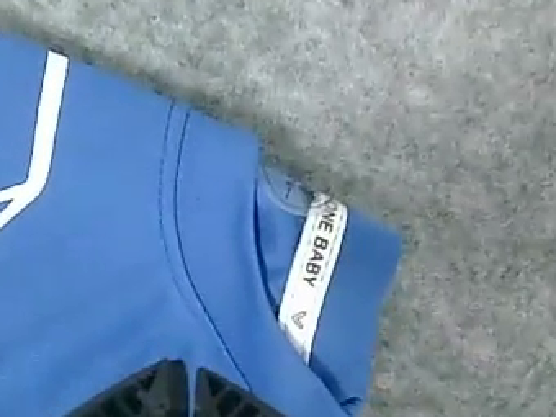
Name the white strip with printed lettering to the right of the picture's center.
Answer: A clothing label
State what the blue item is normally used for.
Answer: Wearing as clothing
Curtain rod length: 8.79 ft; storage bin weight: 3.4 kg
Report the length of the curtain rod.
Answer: The curtain rod is 8.79 ft long.
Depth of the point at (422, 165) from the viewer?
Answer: 21 centimetres
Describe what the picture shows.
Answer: A blue garment with a white printed line and a white label lies on a mottled grey surface, with dark gripper tips at the bottom edge.
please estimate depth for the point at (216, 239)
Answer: 19 centimetres
